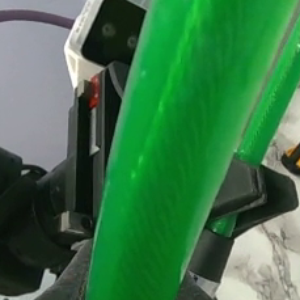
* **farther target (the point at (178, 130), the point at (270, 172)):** the point at (270, 172)
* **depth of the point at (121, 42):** 12.2 inches
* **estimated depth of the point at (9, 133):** 29.4 inches
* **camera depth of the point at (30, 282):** 14.2 inches
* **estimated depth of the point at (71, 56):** 12.3 inches
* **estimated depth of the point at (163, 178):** 2.6 inches
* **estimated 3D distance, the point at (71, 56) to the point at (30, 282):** 6.4 inches
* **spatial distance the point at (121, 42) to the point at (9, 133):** 18.8 inches
